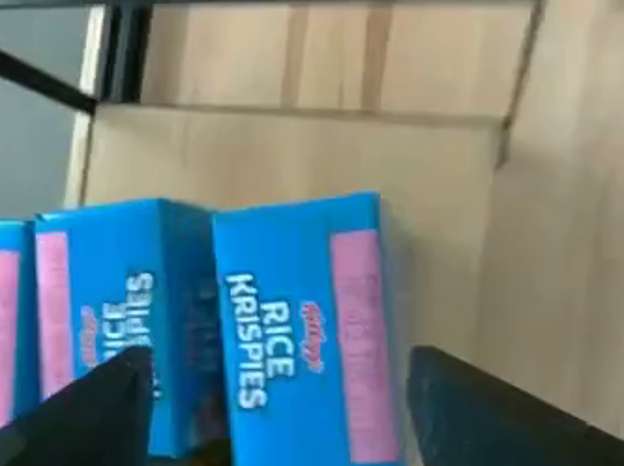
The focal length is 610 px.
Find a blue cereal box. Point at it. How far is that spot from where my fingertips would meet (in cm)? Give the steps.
Where the fingertips would meet: pixel (291, 377), depth: about 11.0 cm
Blue cereal box: pixel (308, 349), depth: about 14.4 cm
Ahead = object depth - fingertip depth = 14.4 - 11.0 = 3.4 cm
Right of the fingertips: about 0.7 cm
Down from the fingertips: about -0.1 cm
Straight-line distance = sqrt(ahead^2 + right^2 + down^2) = sqrt(3.4^2 + 0.7^2 + (-0.1)^2) = 3.5 cm
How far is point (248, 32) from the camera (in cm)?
33.2
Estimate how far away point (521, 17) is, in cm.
28.0
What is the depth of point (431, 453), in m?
0.10
